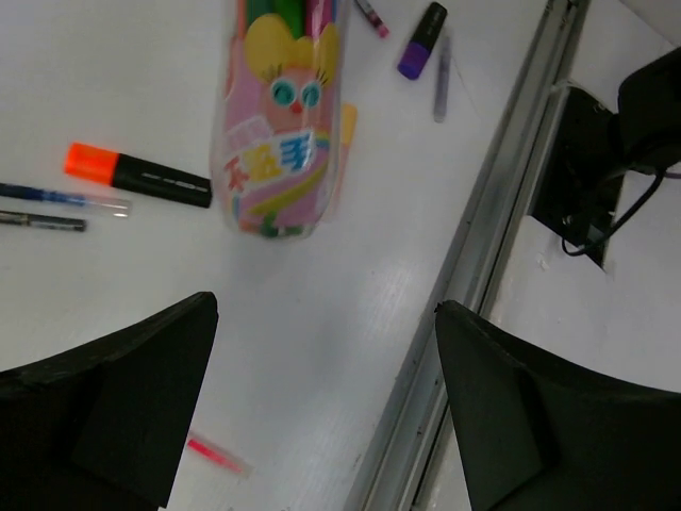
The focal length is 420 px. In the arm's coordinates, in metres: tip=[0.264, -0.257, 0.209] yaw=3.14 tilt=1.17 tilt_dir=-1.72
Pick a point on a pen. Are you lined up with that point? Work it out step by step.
Pen: at (7, 217)
Spot straight below the gripper: (250, 341)
Error right in the picture: about -0.173 m
Error up in the picture: about 0.078 m
Picture right, in the arm's axes = (cos(yaw), sin(yaw)) = (cos(3.14), sin(3.14)) = (-1.000, 0.002)
Picture up, in the arm's axes = (-sin(yaw), cos(yaw)) = (-0.002, -1.000)
Move = error right * picture right + error up * picture up = -0.173 * (-1.000, 0.002) + 0.078 * (-0.002, -1.000) = (0.173, -0.078) m
Target = tip + move = (0.264, -0.257) + (0.173, -0.078) = (0.437, -0.335) m
Distance to move = sqrt(0.173^2 + (-0.078)^2) = 0.190 m
Lined up (within 0.02 m)? 0.190 >= 0.02, so no
